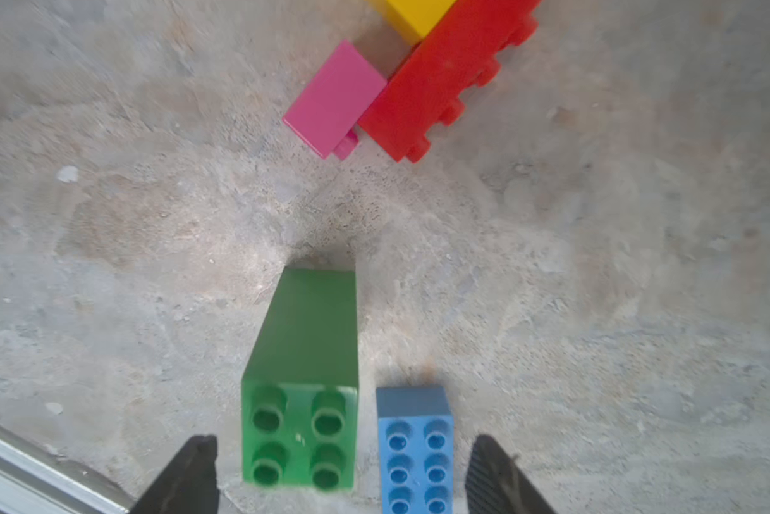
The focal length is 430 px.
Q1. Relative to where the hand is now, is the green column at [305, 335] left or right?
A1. Left

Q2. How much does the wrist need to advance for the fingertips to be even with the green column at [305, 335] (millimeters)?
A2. 43 millimeters

